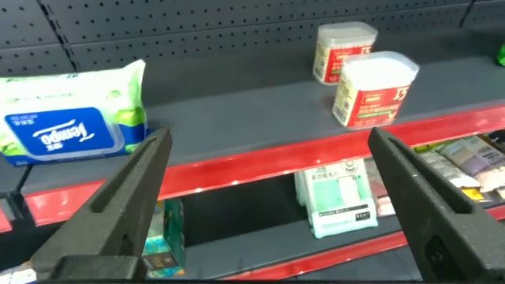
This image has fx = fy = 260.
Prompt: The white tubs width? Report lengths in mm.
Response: 84

